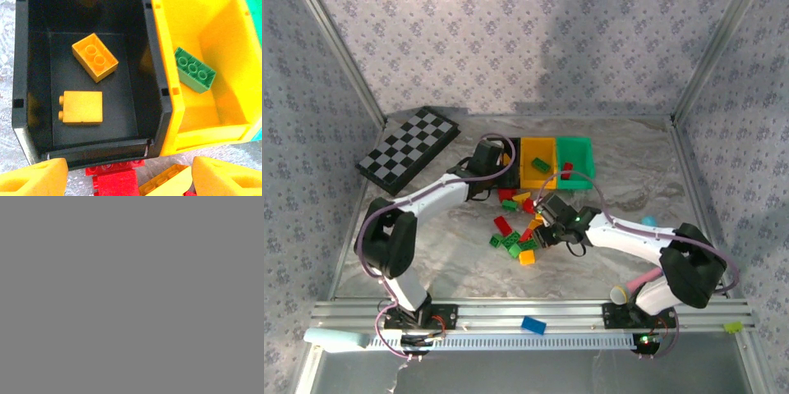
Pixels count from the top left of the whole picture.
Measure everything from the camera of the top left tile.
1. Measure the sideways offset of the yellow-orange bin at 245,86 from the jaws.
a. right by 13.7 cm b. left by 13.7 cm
a
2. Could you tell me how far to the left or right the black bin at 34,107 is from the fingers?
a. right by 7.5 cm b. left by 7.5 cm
b
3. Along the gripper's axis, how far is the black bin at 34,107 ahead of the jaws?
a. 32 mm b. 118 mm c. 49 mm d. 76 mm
c
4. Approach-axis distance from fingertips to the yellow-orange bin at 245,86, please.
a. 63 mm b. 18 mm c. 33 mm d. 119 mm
d
